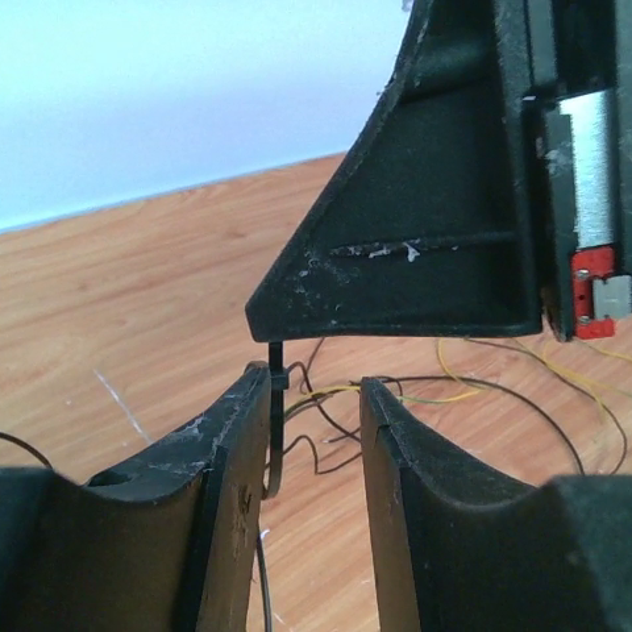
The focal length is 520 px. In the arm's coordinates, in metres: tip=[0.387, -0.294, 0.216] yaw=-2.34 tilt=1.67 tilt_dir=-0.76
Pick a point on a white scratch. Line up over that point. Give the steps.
White scratch: at (98, 374)
Where the gripper would land: (276, 603)
Gap right in the picture ≈ -0.141 m
Gap up in the picture ≈ 0.144 m
Picture right, in the arm's axes = (cos(yaw), sin(yaw)) = (cos(-2.34), sin(-2.34)) = (-0.696, -0.718)
Picture up, in the arm's axes = (-sin(yaw), cos(yaw)) = (0.718, -0.696)
Move = gap right × picture right + gap up × picture up = -0.141 × (-0.696, -0.718) + 0.144 × (0.718, -0.696) = (0.202, 0.001) m
New position = tip + move = (0.387, -0.294) + (0.202, 0.001) = (0.589, -0.293) m
Length of the move = √(0.202² + 0.001²) = 0.202 m
Lined up before moving (within 0.02 m)? 0.202 ≥ 0.02, so no
